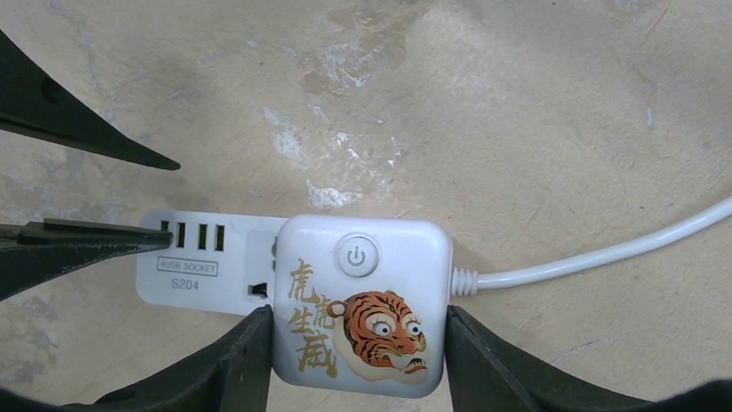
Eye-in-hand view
sideways alignment to the white power strip at (210, 274): 7 centimeters to the left
fingertip approach offset of the white power strip at (210, 274): 5 centimeters
